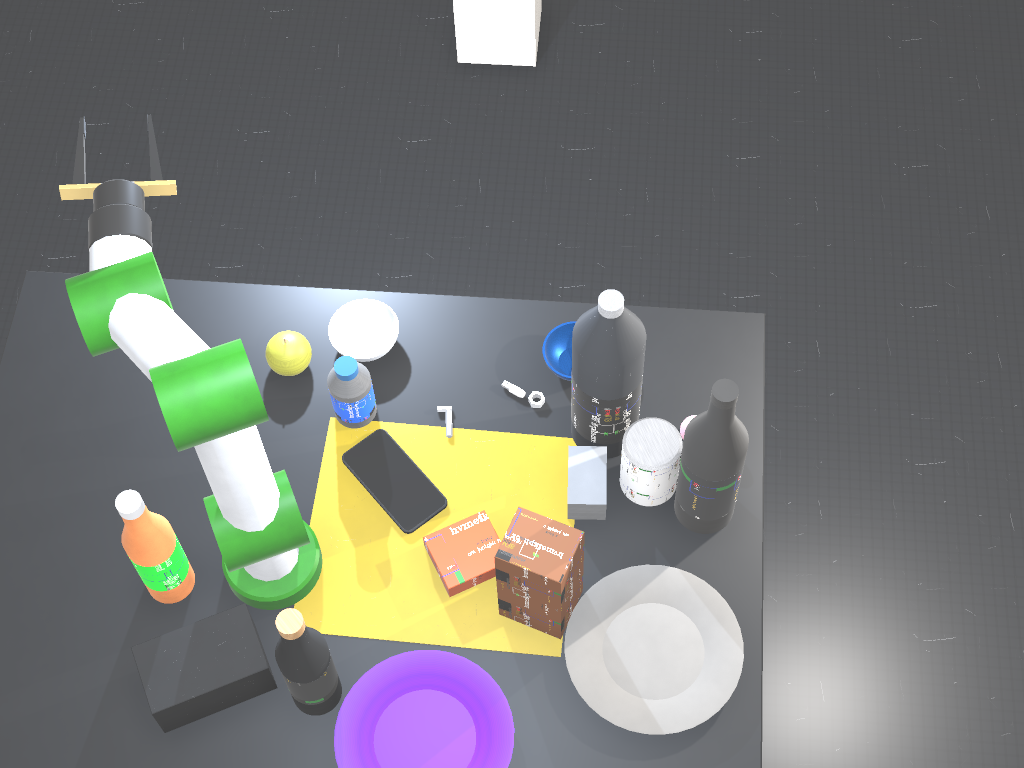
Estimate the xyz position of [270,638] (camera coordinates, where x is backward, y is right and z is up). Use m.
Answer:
(-1.957, -0.297, -0.313)

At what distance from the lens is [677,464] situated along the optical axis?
196.3cm

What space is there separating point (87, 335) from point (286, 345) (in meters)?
0.384

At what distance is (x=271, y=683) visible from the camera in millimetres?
1905

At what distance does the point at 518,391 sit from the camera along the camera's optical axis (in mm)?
2109

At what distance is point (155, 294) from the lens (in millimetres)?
1763

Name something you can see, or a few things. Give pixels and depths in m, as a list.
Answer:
- phone (394,481): 2.050 m

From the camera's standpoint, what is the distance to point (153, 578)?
75.34 inches

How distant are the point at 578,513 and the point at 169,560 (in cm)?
50.8

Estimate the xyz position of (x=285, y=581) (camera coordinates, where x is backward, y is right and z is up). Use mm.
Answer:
(-1955, -278, -243)

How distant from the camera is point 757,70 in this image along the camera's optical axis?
317.0cm

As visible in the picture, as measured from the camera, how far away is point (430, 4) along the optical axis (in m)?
3.279

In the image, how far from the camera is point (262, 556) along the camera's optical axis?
1.865 meters

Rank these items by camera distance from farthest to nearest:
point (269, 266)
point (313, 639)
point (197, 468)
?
point (269, 266)
point (197, 468)
point (313, 639)

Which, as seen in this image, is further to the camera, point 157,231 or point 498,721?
point 157,231

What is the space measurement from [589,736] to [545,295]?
1.184 metres

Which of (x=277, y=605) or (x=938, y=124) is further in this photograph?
(x=938, y=124)

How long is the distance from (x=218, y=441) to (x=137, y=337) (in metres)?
0.147
